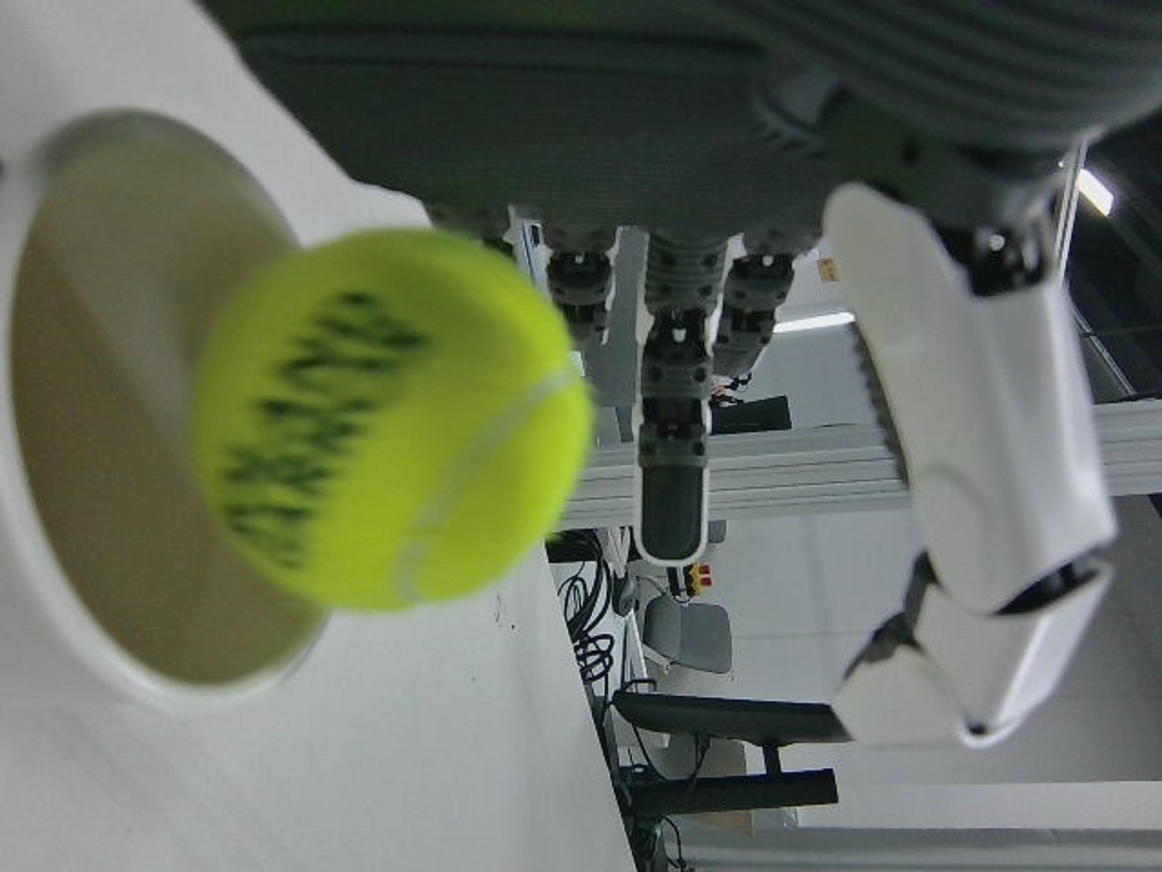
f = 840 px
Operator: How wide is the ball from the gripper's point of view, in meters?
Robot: 0.065
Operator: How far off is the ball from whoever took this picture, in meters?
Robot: 0.122
